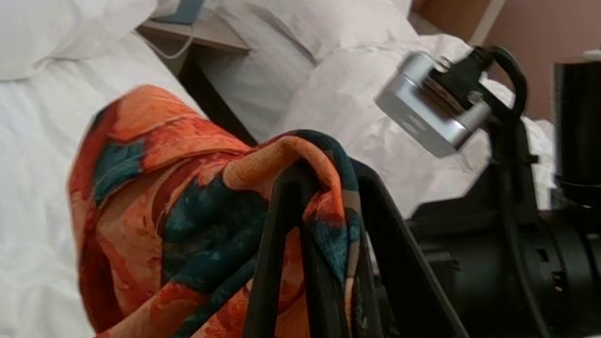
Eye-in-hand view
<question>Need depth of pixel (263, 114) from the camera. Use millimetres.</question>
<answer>1617 millimetres</answer>
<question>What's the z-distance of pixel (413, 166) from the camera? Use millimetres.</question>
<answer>1250 millimetres</answer>
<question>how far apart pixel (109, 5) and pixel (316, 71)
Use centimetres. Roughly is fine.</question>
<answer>54 centimetres</answer>
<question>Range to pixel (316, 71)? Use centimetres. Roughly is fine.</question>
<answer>140 centimetres</answer>
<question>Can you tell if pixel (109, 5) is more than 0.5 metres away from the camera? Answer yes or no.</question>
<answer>Yes</answer>
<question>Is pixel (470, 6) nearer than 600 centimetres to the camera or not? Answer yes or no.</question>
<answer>Yes</answer>
